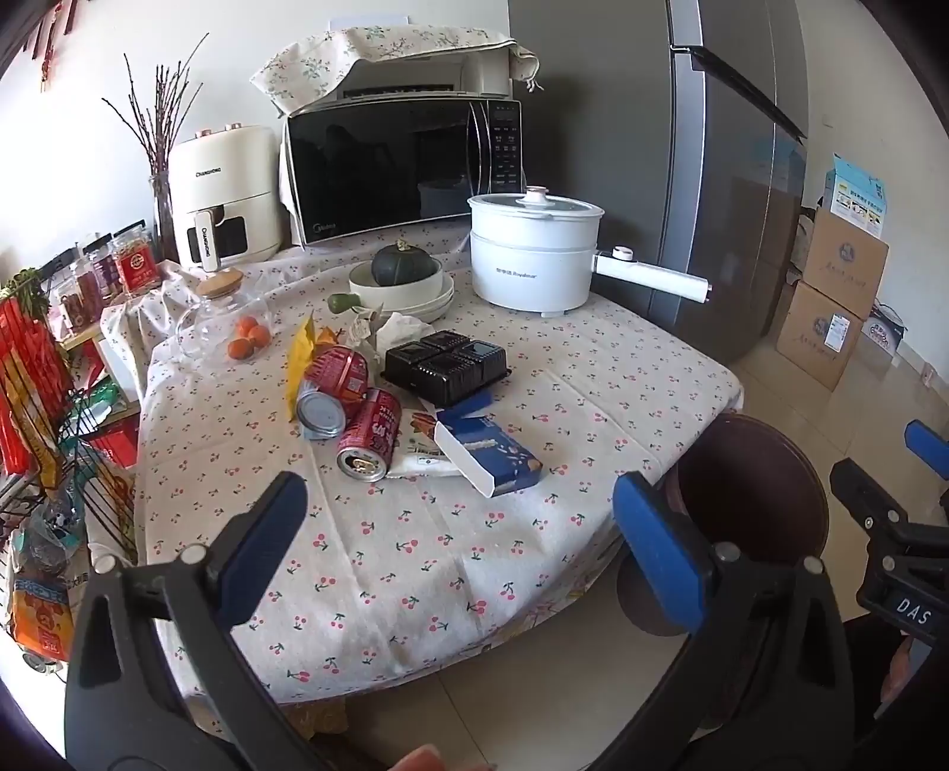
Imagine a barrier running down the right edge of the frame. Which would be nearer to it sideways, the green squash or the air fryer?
the green squash

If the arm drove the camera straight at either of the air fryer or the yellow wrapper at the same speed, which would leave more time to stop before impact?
the air fryer

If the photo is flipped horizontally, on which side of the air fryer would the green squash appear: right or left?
left

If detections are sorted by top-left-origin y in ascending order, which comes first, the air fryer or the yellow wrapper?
the air fryer

